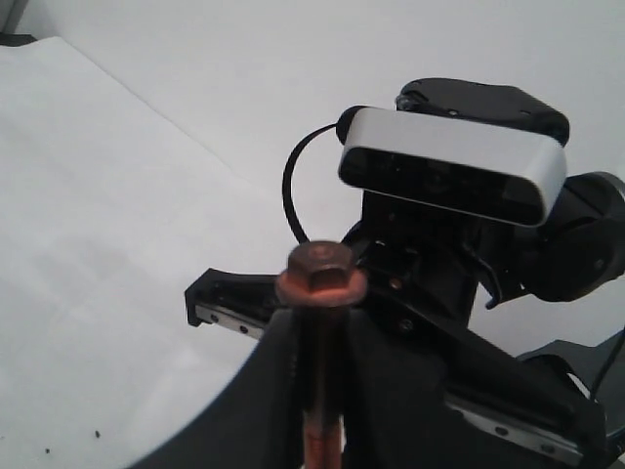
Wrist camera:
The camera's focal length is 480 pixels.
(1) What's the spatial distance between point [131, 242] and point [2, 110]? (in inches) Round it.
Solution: Estimated: 8 in.
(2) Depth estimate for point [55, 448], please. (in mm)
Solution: Roughly 276 mm.
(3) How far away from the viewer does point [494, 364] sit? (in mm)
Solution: I'd say 160 mm.
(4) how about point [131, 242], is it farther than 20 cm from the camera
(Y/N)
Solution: Y
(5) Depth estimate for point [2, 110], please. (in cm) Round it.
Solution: It's about 49 cm away.
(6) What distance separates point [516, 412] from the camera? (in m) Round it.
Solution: Around 0.16 m.
